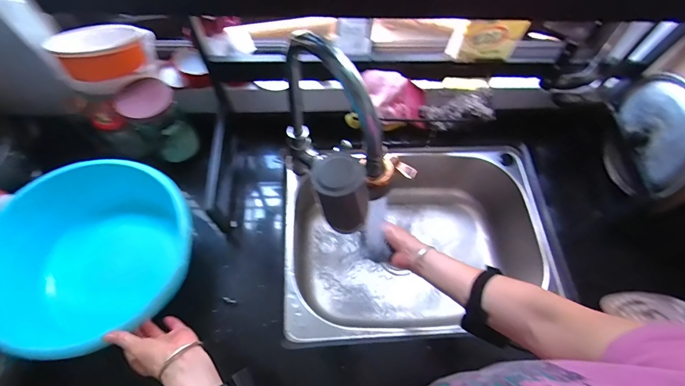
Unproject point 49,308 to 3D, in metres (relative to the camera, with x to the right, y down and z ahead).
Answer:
(-0.499, 0.197, 0.573)

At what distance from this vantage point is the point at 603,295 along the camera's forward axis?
2.203 ft

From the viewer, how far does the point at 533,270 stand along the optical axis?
28.39 inches

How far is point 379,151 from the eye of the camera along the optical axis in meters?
0.422

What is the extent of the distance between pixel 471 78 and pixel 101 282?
2.560ft

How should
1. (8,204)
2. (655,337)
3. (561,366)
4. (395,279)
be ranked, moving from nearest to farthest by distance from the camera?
1. (655,337)
2. (561,366)
3. (8,204)
4. (395,279)

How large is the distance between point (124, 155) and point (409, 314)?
2.418 feet

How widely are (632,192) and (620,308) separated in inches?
9.10

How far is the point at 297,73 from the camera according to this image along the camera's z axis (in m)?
0.504

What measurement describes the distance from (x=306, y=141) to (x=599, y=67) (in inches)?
21.78

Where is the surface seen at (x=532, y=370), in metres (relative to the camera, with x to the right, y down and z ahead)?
(0.178, 0.166, 0.314)

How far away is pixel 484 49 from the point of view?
61.0cm

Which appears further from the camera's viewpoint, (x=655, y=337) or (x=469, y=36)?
(x=469, y=36)

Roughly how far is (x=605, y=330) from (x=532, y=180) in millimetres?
480

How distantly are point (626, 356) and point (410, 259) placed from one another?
0.338 meters

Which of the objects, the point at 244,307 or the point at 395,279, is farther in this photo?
the point at 395,279

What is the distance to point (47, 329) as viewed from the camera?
0.560 metres

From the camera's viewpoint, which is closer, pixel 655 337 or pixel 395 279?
pixel 655 337

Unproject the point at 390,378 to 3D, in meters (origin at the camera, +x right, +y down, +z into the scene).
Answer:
(0.136, 0.525, 0.951)

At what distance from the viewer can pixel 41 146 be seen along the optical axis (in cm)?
66.0

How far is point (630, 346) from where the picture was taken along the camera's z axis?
0.910 ft

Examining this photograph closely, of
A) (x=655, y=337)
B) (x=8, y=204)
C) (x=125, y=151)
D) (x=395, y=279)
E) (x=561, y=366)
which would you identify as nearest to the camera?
(x=655, y=337)

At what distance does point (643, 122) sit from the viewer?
0.634 meters
